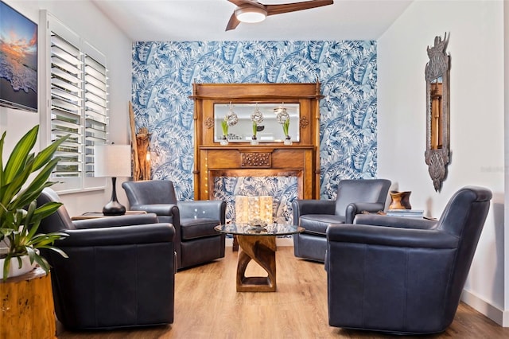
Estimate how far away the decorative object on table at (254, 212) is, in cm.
404.3
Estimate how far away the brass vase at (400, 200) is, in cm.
413.3
